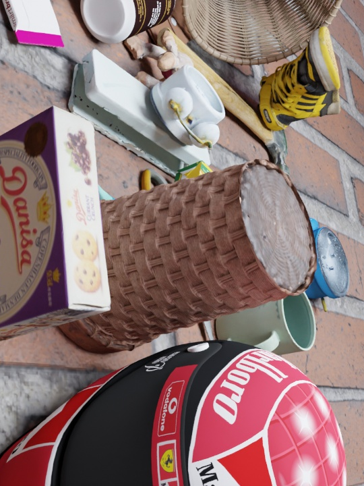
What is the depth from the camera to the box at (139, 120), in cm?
72.4
